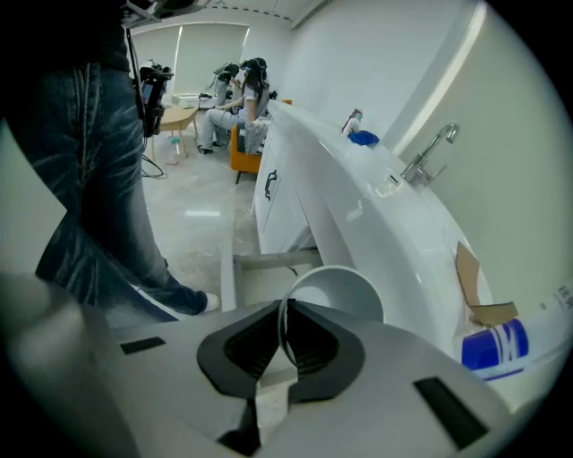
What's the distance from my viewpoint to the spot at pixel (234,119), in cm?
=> The spot at pixel (234,119) sits about 114.1 centimeters away.
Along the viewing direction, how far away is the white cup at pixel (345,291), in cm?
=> Somewhere near 11.6 centimeters.
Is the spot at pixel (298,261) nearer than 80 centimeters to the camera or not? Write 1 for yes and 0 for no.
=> 1
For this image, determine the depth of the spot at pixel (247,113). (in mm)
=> The spot at pixel (247,113) sits about 1036 millimeters away.
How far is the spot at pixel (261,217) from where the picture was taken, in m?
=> 0.722 meters, roughly.
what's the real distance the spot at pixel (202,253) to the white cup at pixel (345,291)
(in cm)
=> I get 88.7 centimeters.
